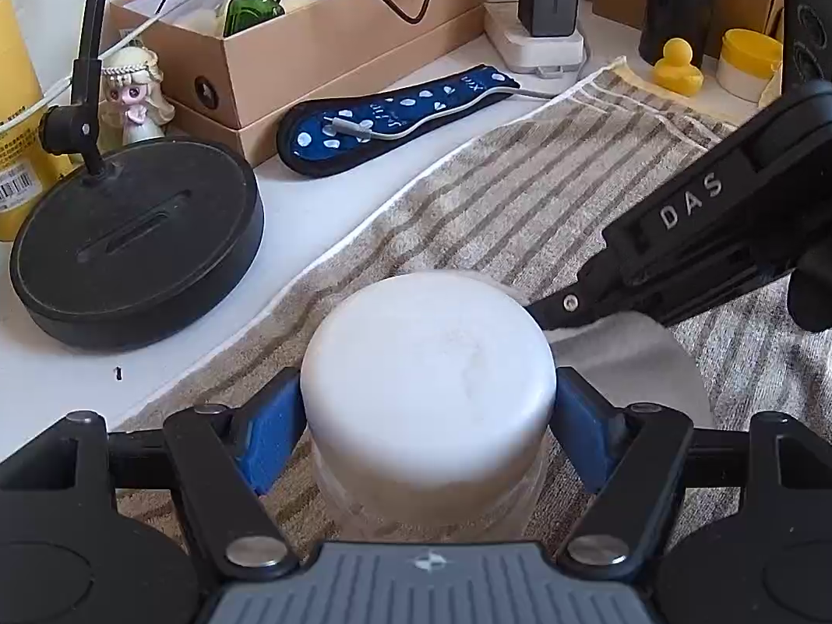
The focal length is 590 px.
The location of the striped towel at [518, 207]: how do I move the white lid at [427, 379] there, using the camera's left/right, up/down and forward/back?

5.3 cm to the right, 4.7 cm up and 22.3 cm forward

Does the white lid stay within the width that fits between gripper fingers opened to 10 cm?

Yep

